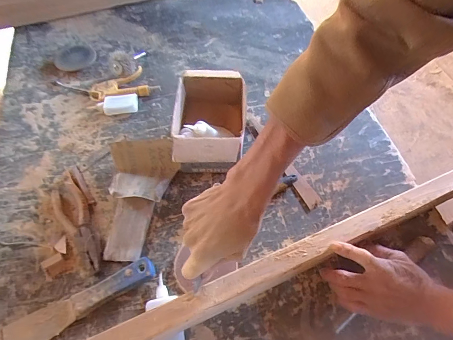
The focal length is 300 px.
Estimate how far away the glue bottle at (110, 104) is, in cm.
61.6
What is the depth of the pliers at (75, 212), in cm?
49.3
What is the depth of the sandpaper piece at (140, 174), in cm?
50.9
